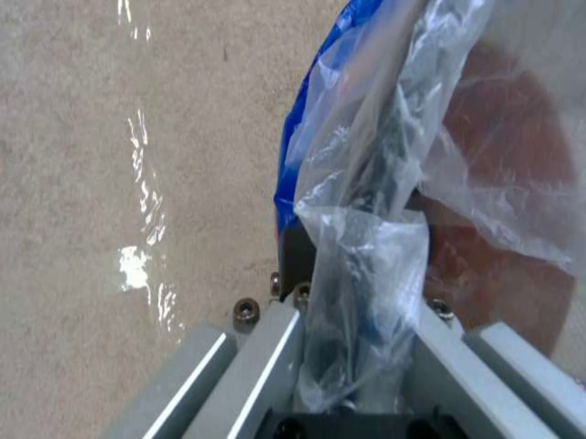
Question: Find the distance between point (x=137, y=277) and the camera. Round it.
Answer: 39 centimetres

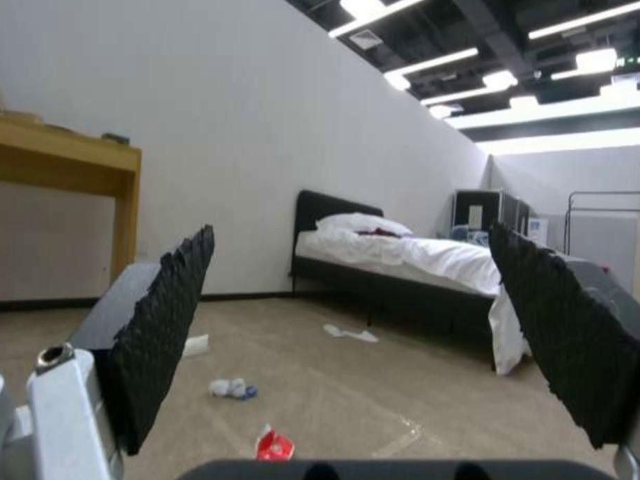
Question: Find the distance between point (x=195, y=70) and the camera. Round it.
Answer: 263 centimetres

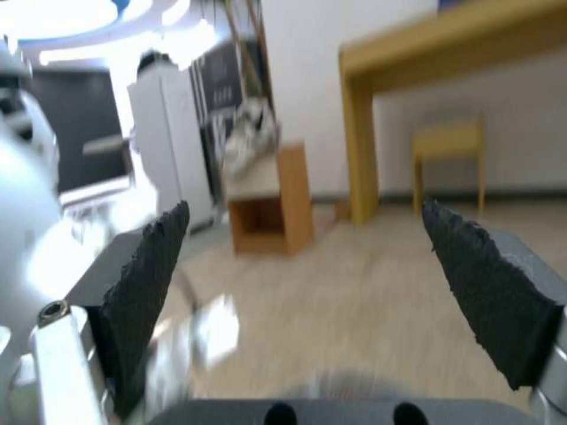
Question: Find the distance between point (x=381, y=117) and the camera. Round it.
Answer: 199 centimetres

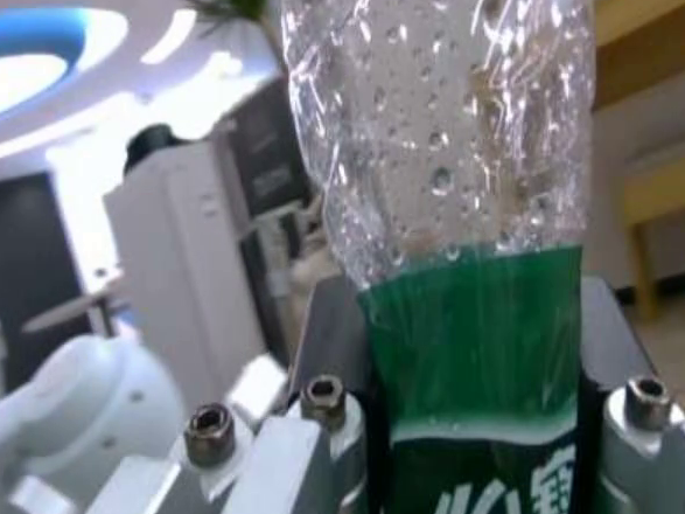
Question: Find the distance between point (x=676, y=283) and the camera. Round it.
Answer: 191 centimetres

